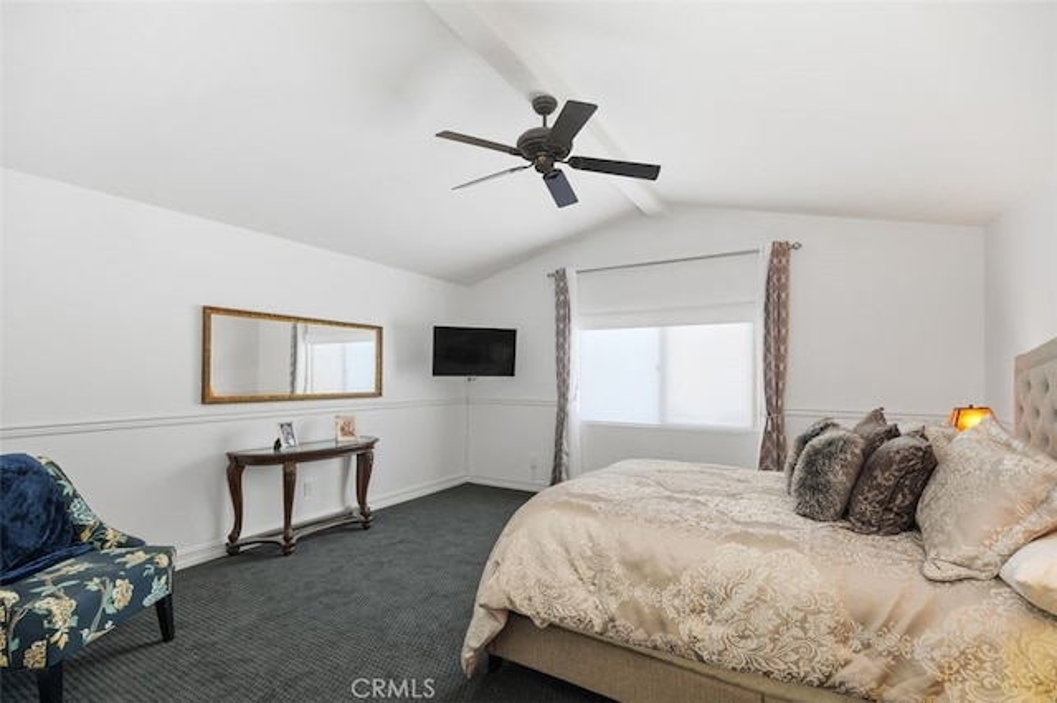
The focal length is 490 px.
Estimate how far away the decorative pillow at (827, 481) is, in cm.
195.1
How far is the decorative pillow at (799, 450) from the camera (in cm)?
249.2
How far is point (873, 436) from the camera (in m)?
2.062
